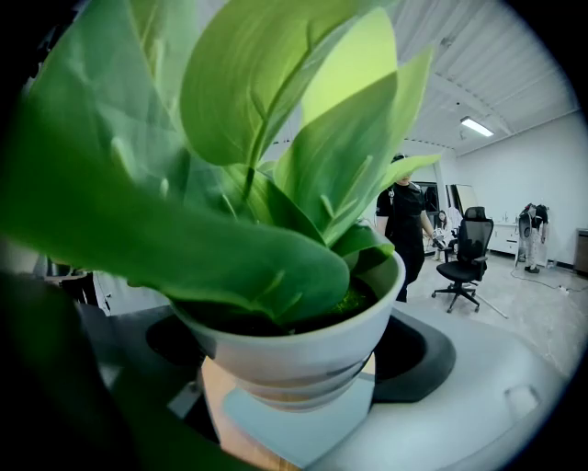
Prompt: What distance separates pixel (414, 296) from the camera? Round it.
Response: 148 centimetres

